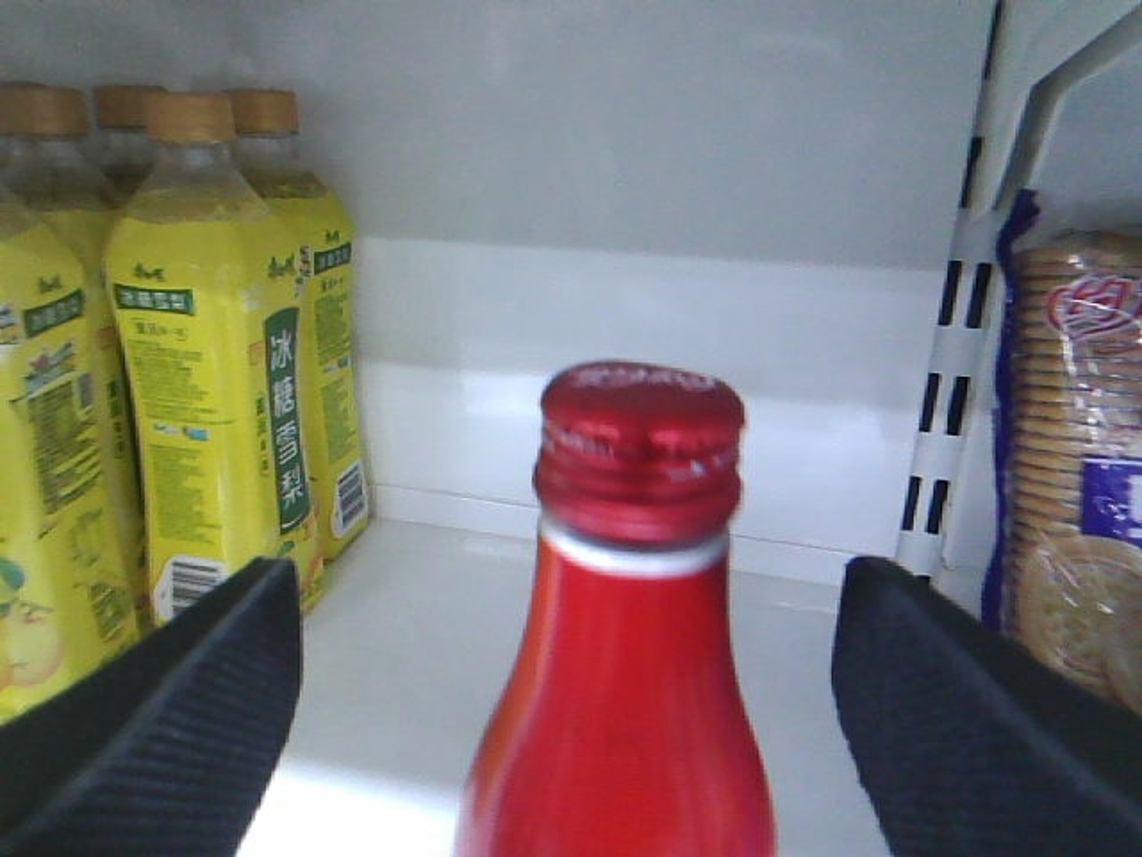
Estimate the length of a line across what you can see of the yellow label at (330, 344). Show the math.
Real size ≈ 16.9 cm
Endpoints: (308, 199), (359, 532)
Size in pixels = √((359 − 308)² + (532 − 199)²) = 337 px
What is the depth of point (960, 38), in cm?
33.5
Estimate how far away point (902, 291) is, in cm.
38.1
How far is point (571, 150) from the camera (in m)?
0.400
